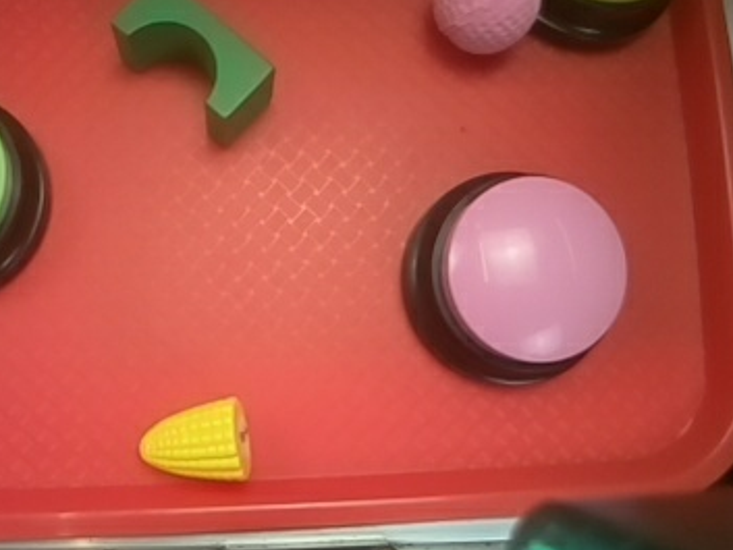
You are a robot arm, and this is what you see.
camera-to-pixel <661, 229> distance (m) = 0.337
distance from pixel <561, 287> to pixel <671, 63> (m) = 0.139
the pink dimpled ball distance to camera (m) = 0.310
